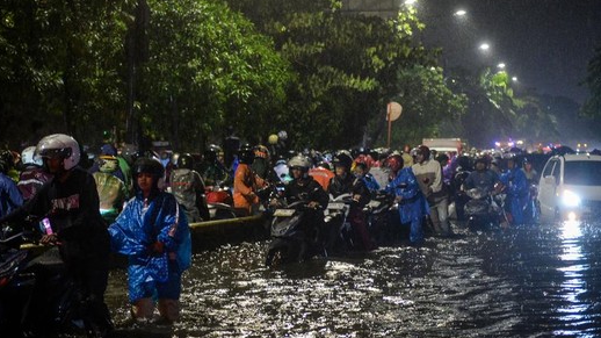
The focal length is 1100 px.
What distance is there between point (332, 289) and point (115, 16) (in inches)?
403

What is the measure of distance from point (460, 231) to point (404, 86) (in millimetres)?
48678

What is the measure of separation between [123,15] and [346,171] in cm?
593

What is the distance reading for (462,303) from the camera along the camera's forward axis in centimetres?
1122

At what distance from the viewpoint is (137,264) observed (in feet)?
31.8

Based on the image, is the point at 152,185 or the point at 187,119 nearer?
the point at 152,185

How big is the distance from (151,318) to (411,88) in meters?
64.2

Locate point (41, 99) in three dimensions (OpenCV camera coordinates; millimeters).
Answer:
(-5379, -1444, 22871)

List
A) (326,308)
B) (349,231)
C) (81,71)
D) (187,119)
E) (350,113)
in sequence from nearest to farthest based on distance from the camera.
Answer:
1. (326,308)
2. (349,231)
3. (81,71)
4. (187,119)
5. (350,113)

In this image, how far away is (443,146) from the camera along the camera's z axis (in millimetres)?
61286

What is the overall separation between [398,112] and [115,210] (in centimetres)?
2629

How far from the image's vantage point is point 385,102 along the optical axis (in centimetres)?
4416

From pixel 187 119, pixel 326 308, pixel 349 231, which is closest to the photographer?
pixel 326 308

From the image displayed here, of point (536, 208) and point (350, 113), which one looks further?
point (350, 113)

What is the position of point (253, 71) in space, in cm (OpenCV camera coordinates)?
(-130, -269, 3047)

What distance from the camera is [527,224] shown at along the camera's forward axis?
82.3 ft

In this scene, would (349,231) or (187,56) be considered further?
(187,56)

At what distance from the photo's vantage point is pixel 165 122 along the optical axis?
1175 inches

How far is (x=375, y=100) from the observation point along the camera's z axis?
41.6 metres

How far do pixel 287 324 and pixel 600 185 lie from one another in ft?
49.9

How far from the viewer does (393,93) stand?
4216cm

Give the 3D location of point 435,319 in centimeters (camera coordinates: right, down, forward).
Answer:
(123, 138, 1004)

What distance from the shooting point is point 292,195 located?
15.6 meters
